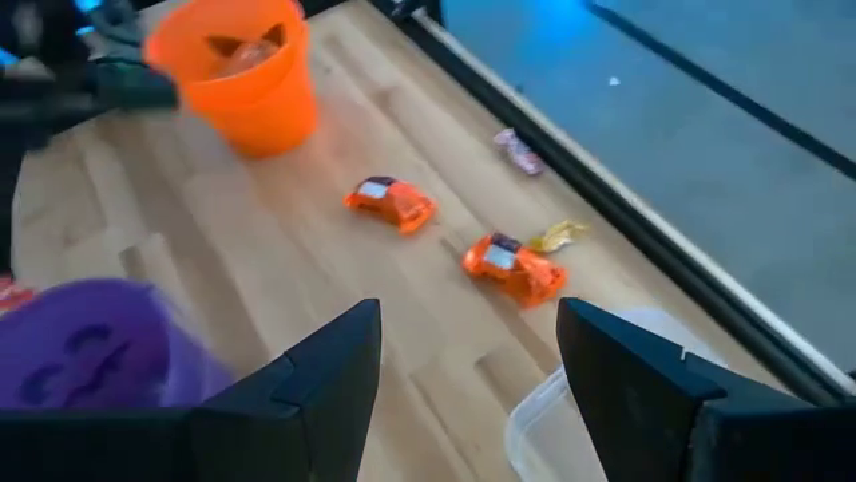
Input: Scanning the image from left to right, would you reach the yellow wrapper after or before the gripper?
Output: After.
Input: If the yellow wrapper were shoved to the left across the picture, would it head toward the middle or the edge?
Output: The middle.
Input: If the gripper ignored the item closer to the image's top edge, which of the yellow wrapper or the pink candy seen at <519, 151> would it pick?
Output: The yellow wrapper.
